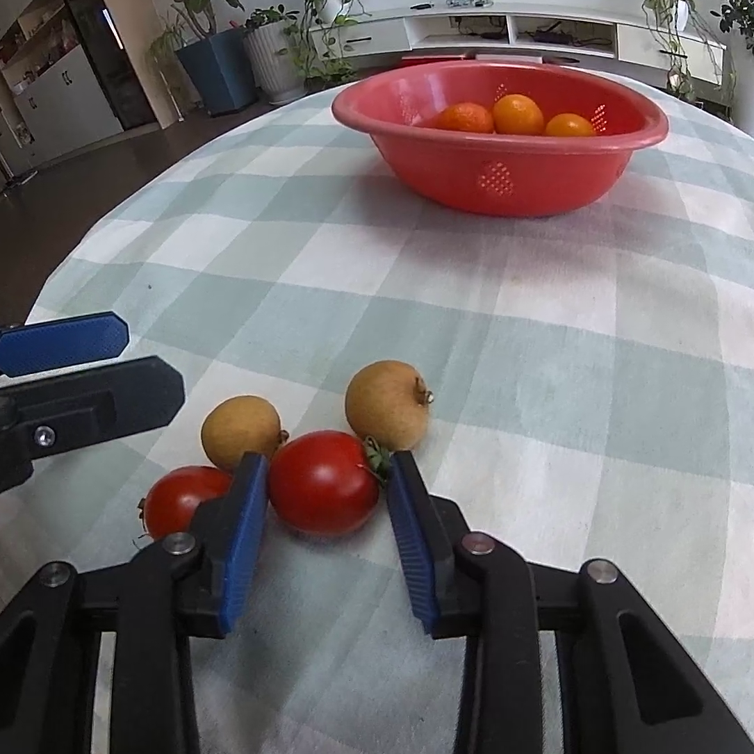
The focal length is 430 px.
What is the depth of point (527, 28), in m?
1.423
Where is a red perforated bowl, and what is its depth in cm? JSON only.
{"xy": [476, 173], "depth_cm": 16.9}
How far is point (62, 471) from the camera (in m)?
0.164
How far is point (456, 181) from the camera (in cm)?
18.0
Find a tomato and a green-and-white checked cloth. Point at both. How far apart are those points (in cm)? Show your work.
Tomato: at (322, 483), depth ≈ 11.0 cm
Green-and-white checked cloth: at (654, 370), depth ≈ 12.6 cm
Offset across the image ≈ 12.8 cm
Depth offset = 12.6 − 11.0 = 1.6 cm
Total distance = √(offset across the image² + depth offset²) = √(12.8² + 1.6²) = 12.9 cm
